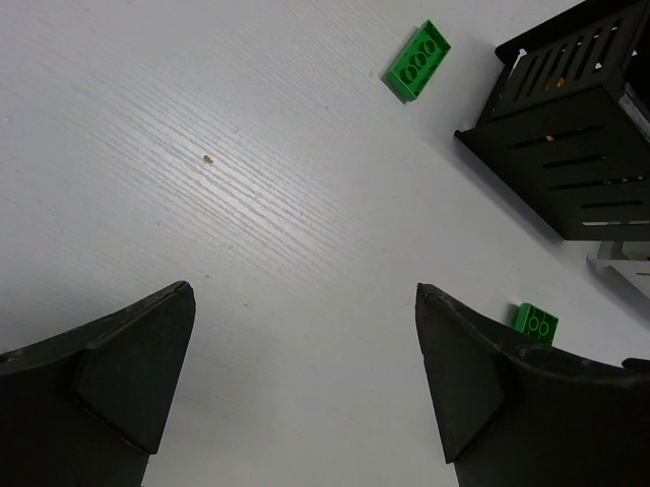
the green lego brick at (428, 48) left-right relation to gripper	right
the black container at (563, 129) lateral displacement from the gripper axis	right: 18.6 centimetres
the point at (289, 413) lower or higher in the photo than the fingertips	lower
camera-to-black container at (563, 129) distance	29.1 centimetres
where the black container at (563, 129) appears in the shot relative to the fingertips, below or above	above
